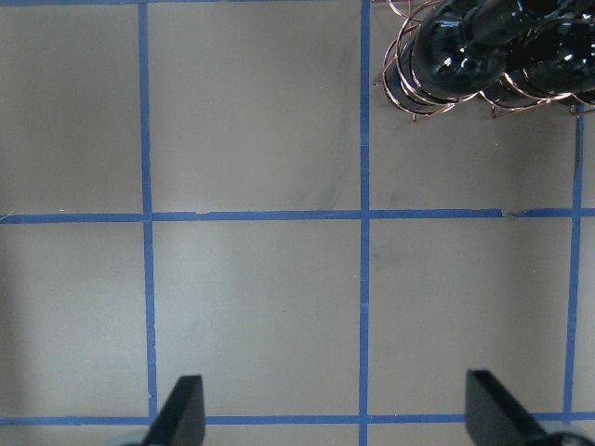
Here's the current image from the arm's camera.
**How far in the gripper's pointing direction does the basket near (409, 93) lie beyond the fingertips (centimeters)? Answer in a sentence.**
Moving straight along its axis, the tool tip reaches the level of the basket near (409, 93) after 24.2 centimeters.

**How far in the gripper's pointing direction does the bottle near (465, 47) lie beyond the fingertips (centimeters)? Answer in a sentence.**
Moving straight along its axis, the tool tip reaches the level of the bottle near (465, 47) after 14.6 centimeters.

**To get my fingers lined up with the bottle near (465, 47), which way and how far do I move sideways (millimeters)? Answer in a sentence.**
To be in line with the bottle near (465, 47), the fingertips should slide 100 millimeters right.

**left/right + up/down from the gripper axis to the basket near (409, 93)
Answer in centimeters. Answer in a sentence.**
The alignment correction needed for the basket near (409, 93) in the gripper frame is 8.6 centimeters right and 15.4 centimeters up.

